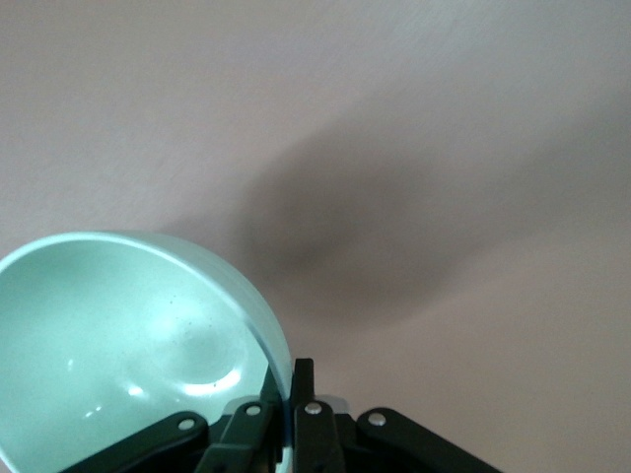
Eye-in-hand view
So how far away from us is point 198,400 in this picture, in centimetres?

It's 19.1 cm away.

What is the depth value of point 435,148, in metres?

Approximately 0.220 m.

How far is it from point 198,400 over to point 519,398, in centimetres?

My estimate is 22.2 cm.

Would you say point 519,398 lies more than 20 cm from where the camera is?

Yep

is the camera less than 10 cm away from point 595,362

Nope

